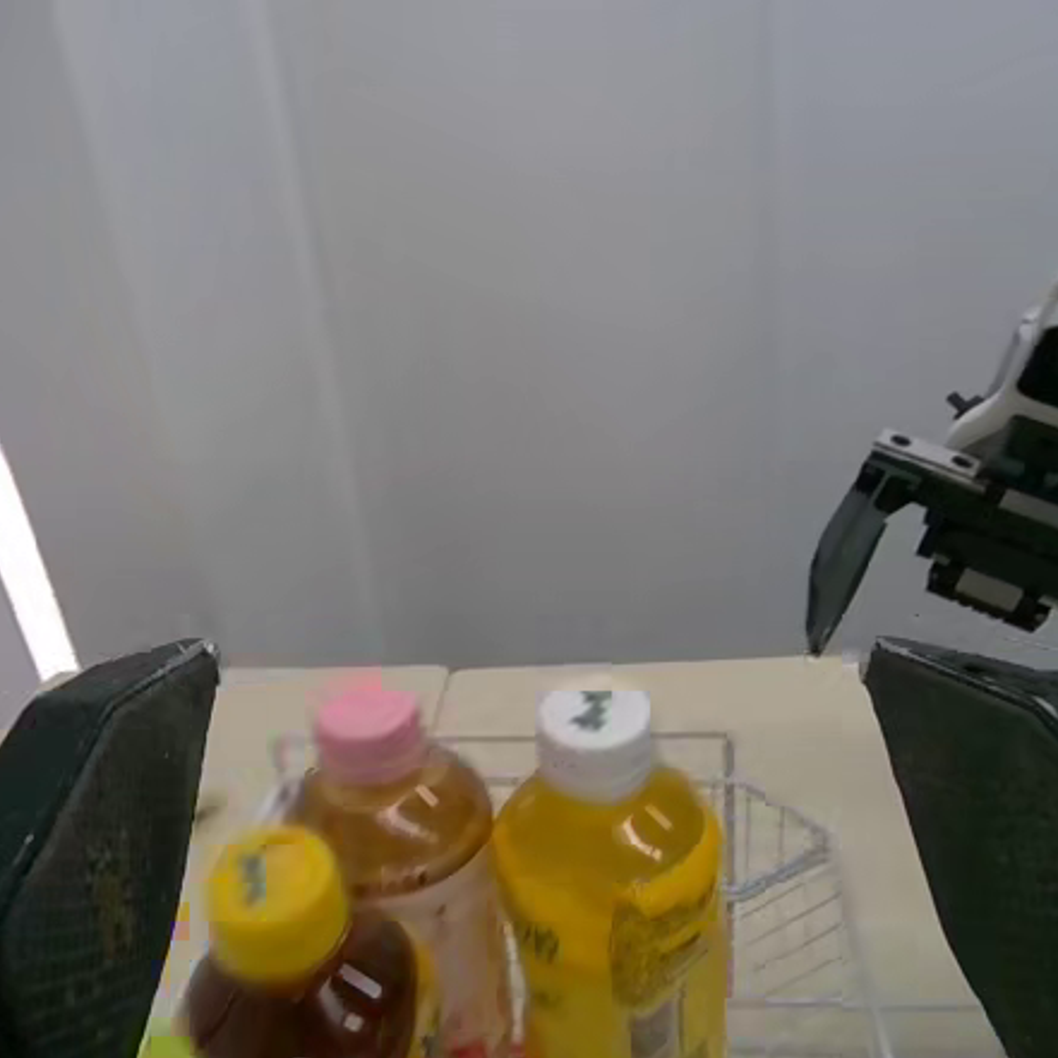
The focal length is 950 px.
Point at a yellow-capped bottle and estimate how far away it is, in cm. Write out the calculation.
Pixel: (610, 838)
Edges: (517, 933), (723, 900)
Apparent span = √((723 - 517)² + (933 - 900)²) = 209 px
Real span ≈ 5.5 cm
Distance = focal length · real span / apparent span = 950 · 5.5 / 209 = 25.0 cm
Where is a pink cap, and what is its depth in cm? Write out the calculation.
Pixel: (370, 732)
Edges: (319, 745), (422, 723)
Apparent span = √((422 - 319)² + (745 - 723)²) = 105 px
Real span ≈ 2.9 cm
Distance = focal length · real span / apparent span = 950 · 2.9 / 105 = 26.2 cm
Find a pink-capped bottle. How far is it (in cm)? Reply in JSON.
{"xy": [401, 809], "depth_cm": 26.4}
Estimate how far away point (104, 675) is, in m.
0.085
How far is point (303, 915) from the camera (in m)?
0.206
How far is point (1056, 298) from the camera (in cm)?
24.2
